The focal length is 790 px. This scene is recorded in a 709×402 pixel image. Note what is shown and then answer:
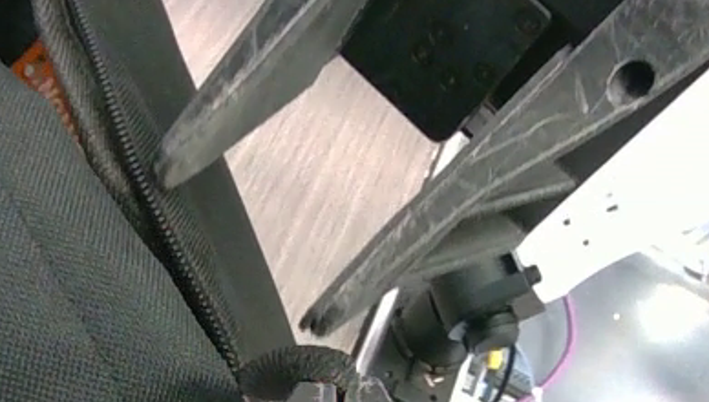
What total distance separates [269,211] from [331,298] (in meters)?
0.503

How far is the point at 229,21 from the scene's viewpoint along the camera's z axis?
2.503 feet

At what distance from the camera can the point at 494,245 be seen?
0.203 metres

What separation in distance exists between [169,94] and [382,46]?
0.186 feet

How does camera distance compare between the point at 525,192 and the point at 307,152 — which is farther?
the point at 307,152

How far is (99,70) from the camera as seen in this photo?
0.574ft

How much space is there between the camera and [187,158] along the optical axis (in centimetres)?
16.7

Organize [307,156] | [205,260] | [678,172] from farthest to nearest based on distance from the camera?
[307,156] → [678,172] → [205,260]

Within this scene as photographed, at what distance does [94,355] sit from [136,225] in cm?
3.2

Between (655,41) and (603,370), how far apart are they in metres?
0.610

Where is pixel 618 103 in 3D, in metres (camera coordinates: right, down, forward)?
(0.053, -0.019, 0.161)

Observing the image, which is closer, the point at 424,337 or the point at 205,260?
the point at 205,260

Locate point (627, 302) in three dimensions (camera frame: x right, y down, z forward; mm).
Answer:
(269, 101, 773)

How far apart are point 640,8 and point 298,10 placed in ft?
0.222

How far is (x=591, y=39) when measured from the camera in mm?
160

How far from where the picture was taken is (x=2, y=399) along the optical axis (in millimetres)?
140

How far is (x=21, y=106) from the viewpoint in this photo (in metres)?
0.174

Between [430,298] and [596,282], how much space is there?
247 millimetres

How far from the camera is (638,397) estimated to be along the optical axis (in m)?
0.711

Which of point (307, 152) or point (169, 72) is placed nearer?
point (169, 72)

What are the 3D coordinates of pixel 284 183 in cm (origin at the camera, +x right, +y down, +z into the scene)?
(-6.0, -1.3, 67.9)

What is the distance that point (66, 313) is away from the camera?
15.2cm

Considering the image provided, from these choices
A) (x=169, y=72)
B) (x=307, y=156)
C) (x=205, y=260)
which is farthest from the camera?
(x=307, y=156)
